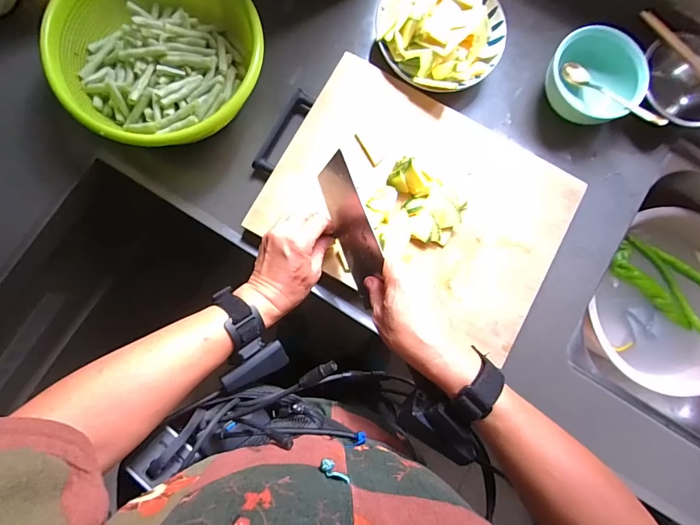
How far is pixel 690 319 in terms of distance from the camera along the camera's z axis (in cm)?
63.5

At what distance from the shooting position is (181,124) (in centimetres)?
43.1

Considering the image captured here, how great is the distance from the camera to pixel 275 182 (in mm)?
461

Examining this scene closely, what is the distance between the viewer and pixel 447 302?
1.510ft

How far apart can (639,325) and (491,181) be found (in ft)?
1.39

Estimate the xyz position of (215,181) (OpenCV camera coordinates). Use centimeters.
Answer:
(-18.5, -11.2, 49.1)

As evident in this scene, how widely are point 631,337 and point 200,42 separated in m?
0.83

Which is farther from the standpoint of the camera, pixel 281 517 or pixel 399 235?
pixel 399 235

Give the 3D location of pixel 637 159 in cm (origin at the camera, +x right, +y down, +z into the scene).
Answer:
(42.6, -15.2, 52.8)

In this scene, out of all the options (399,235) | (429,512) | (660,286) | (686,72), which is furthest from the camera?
(660,286)

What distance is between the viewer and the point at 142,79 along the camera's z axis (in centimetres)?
43.7

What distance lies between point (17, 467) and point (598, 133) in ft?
2.25

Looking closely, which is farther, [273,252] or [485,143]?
[485,143]

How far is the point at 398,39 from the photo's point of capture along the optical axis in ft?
1.54

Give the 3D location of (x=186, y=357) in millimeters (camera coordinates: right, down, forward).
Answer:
(-143, 83, 312)

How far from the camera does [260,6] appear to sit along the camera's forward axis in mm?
619

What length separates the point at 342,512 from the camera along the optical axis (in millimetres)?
201

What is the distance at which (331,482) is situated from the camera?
22.7 centimetres

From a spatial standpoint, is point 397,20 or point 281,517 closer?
point 281,517

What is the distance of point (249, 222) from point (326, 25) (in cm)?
31.9

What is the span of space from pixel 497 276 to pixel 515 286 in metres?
0.03

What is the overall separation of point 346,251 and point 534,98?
0.36 meters

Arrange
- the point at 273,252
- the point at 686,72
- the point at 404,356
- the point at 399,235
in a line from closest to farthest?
the point at 404,356 < the point at 273,252 < the point at 399,235 < the point at 686,72
